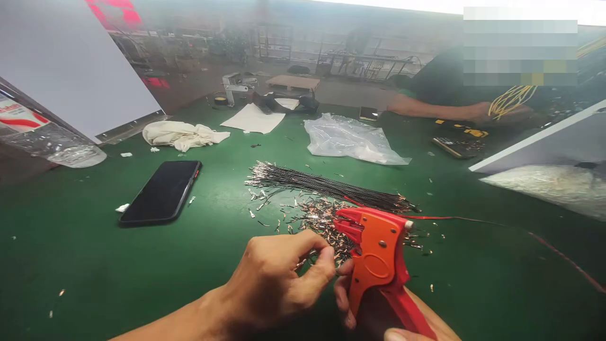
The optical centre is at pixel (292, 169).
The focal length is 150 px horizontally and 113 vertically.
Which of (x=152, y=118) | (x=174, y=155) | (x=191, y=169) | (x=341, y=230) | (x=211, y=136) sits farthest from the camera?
(x=152, y=118)

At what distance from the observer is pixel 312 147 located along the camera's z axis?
0.400 m

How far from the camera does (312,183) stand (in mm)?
319

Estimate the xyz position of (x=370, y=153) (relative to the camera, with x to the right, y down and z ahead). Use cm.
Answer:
(19.9, -5.4, 38.1)

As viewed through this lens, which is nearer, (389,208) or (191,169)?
(389,208)

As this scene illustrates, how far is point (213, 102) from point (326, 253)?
794 millimetres

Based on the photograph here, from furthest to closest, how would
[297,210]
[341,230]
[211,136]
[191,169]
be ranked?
[211,136] > [191,169] > [297,210] > [341,230]

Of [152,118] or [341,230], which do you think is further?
[152,118]

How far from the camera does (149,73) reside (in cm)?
318.7

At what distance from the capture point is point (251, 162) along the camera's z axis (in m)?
0.367

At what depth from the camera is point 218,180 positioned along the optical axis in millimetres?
316

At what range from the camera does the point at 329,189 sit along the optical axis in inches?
12.31

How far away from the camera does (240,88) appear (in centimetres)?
57.9

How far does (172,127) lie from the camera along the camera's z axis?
1.200 feet

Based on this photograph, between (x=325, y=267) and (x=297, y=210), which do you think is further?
(x=297, y=210)

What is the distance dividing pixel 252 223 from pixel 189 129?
0.351 m

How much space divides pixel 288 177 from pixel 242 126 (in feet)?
1.039

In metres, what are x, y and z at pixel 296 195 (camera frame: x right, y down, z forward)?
(0.009, 0.069, 0.300)

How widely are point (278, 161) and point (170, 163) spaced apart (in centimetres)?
23.9

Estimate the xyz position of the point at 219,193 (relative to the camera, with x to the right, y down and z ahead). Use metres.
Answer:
(-0.141, 0.064, 0.289)

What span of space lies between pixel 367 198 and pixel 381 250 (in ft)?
0.577

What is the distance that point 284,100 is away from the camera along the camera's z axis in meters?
0.679

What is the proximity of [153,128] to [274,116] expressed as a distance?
363mm
